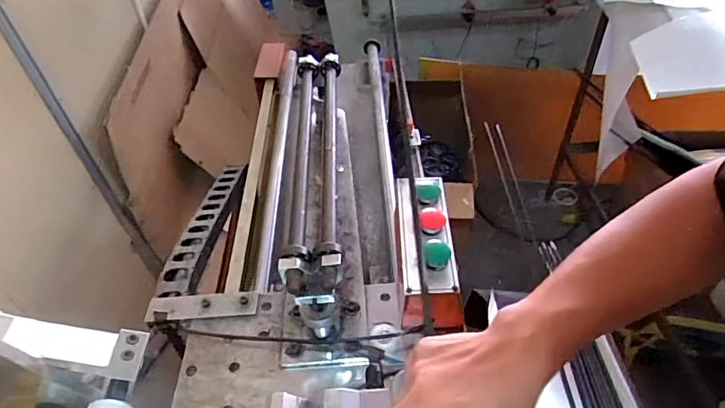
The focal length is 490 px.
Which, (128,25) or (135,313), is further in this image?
(128,25)

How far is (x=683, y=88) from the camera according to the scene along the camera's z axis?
82.2cm

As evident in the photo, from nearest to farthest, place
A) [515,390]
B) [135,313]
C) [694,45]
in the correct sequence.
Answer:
[515,390], [694,45], [135,313]

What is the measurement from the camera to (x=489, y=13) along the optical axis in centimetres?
201.7

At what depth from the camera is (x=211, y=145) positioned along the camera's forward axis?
2.039m

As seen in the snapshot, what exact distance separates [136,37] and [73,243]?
0.756 m

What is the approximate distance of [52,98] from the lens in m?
1.148

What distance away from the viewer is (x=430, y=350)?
1.258ft

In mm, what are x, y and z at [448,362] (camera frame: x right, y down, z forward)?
(65, 120, 367)

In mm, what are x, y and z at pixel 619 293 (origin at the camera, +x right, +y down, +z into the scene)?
(193, 67, 365)

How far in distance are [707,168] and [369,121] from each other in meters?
0.925

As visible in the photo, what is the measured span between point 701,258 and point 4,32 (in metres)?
1.296

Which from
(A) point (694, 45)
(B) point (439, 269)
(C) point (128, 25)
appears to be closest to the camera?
(B) point (439, 269)

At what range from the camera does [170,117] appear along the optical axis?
1889 mm

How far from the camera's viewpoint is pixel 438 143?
70.29 inches

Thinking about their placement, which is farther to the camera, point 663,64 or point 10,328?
point 663,64

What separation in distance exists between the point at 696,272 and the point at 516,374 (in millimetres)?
165

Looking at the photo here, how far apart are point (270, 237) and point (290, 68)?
0.552 metres

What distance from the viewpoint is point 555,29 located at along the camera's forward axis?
2003 millimetres

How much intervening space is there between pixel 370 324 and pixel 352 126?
26.49 inches

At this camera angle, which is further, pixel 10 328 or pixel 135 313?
pixel 135 313

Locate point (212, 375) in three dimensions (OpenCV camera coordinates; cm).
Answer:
(-20.2, 23.1, 65.2)

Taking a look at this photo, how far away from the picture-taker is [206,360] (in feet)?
2.199
